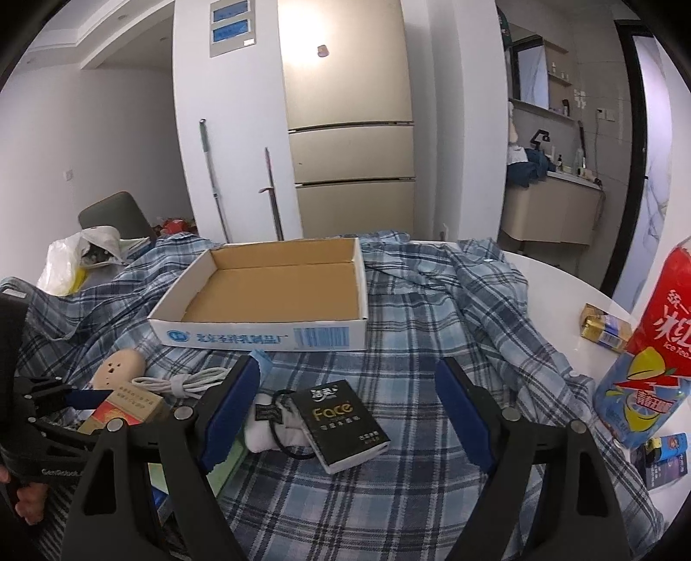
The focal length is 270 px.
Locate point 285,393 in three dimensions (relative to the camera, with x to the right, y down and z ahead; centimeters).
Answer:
(-4.6, 8.2, 19.1)

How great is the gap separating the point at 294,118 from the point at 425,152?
871mm

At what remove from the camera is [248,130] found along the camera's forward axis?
1.367m

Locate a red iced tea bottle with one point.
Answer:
[652, 354]

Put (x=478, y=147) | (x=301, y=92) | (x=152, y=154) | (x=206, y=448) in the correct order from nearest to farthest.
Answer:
(x=206, y=448)
(x=301, y=92)
(x=478, y=147)
(x=152, y=154)

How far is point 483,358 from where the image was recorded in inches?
8.60

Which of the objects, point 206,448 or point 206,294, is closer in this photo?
point 206,448

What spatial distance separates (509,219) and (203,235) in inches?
80.78

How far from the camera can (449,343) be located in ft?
0.810

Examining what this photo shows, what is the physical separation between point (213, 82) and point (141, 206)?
6.282 ft

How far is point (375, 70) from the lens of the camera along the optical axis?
79.4cm

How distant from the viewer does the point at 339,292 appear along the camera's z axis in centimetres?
33.6

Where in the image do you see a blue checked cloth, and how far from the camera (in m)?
(389, 496), 0.132 m

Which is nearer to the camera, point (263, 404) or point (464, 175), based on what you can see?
point (263, 404)

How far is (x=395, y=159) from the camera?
1007mm

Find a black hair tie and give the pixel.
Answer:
(287, 445)

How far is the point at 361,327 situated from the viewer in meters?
0.232

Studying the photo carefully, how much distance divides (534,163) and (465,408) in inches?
55.33

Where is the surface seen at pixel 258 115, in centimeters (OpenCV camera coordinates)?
(-53.0, -105.6, 131.1)

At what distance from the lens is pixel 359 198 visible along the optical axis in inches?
43.83
